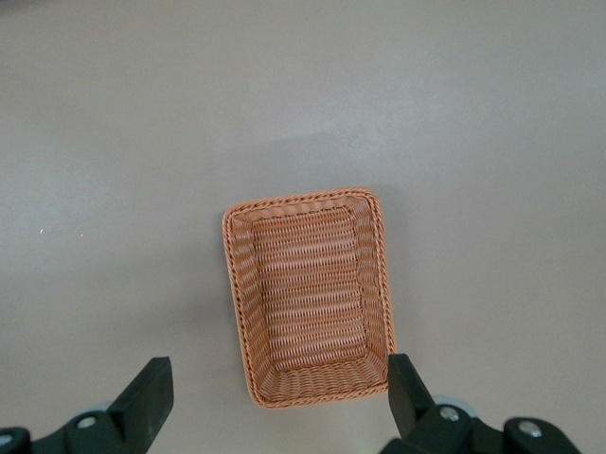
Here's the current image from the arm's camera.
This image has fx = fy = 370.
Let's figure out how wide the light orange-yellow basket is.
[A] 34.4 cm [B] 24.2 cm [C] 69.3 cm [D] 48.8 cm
[B]
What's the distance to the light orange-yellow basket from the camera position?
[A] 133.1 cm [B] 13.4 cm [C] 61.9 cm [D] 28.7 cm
[C]
